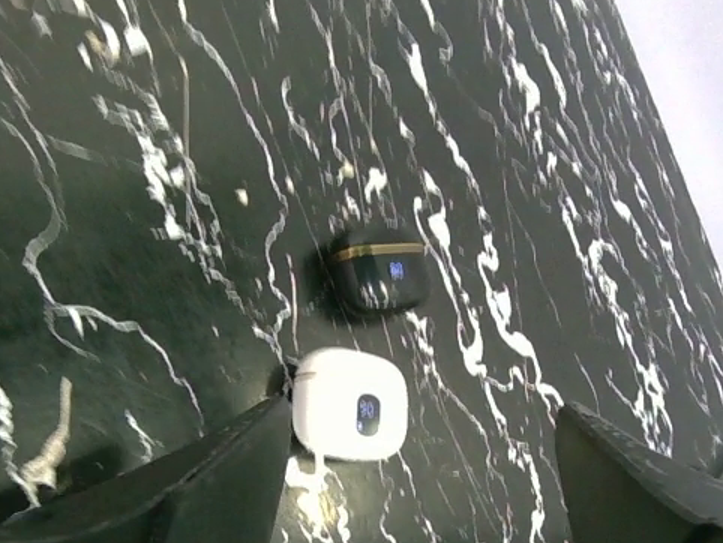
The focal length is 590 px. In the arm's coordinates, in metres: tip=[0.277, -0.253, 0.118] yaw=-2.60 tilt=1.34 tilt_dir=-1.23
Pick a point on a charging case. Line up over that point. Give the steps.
Charging case: pixel (351, 398)
Going straight down, the gripper lands at: (238, 468)
Error right in the picture: about 0.033 m
Error up in the picture: about 0.030 m
Picture right, in the arm's axes = (cos(yaw), sin(yaw)) = (cos(-2.60), sin(-2.60)) = (-0.857, -0.516)
Picture up, in the arm's axes = (-sin(yaw), cos(yaw)) = (0.516, -0.857)
Move = error right * picture right + error up * picture up = 0.033 * (-0.857, -0.516) + 0.030 * (0.516, -0.857) = (-0.013, -0.043) m
Target = tip + move = (0.277, -0.253) + (-0.013, -0.043) = (0.264, -0.296) m
Distance to move = sqrt((-0.013)^2 + (-0.043)^2) = 0.045 m
Lined up already (within 0.02 m)? 0.045 >= 0.02, so no
